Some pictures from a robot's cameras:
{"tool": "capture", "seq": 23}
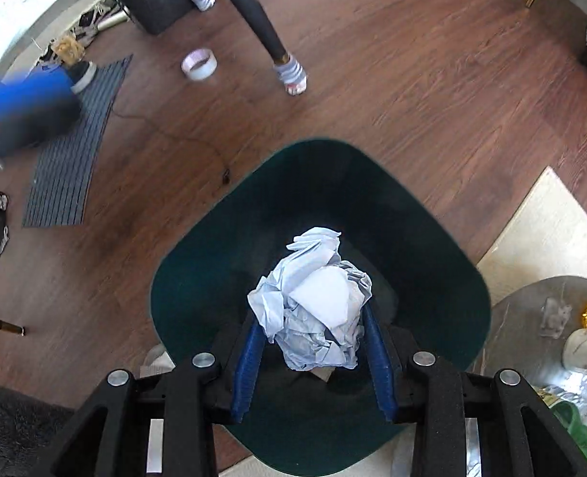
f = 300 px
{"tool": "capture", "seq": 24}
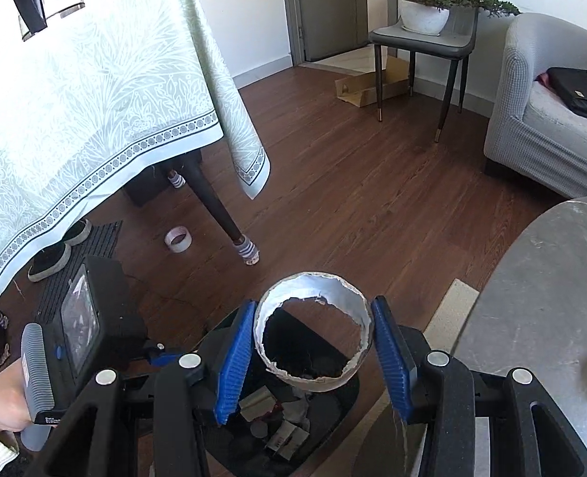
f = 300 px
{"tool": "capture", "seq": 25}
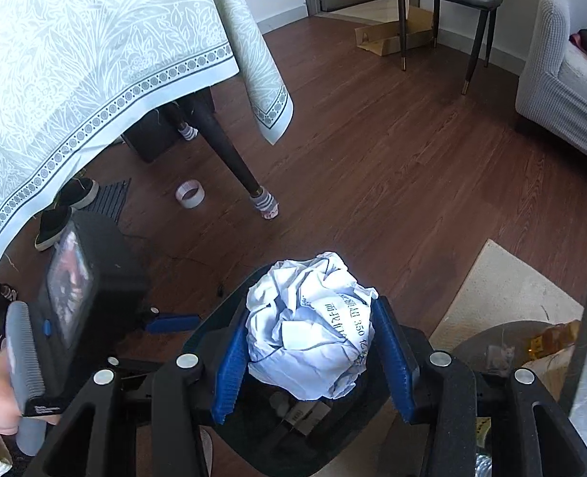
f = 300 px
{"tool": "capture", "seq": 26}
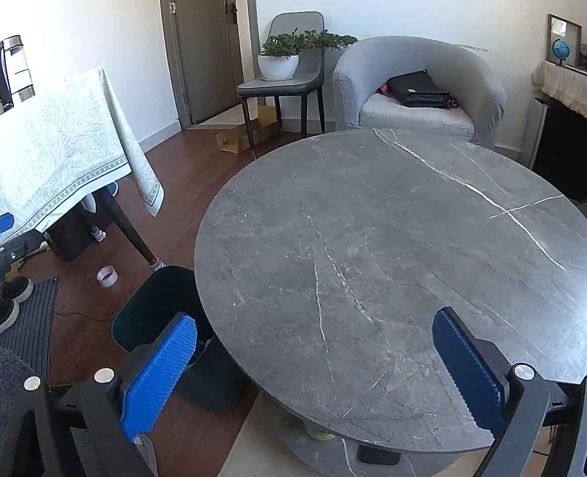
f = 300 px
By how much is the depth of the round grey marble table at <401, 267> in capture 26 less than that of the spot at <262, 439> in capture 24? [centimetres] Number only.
27.7
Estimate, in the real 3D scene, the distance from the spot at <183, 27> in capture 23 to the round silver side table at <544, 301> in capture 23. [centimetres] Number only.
108.5
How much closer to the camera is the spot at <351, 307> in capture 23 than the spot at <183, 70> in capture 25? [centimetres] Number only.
22.1
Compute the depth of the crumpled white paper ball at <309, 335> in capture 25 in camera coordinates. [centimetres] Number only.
9.8
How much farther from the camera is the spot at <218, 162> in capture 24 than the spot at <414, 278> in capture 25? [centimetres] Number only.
58.5
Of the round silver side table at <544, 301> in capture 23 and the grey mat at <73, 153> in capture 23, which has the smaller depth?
round silver side table
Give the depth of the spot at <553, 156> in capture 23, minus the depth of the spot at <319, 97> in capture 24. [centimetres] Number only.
-108.0
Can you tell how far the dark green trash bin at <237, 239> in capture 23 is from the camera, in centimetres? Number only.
28.9
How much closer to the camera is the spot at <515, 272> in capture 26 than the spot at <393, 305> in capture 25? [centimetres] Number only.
38.4
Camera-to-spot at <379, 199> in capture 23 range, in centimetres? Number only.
24.8
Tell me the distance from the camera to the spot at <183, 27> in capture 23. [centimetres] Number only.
69.3
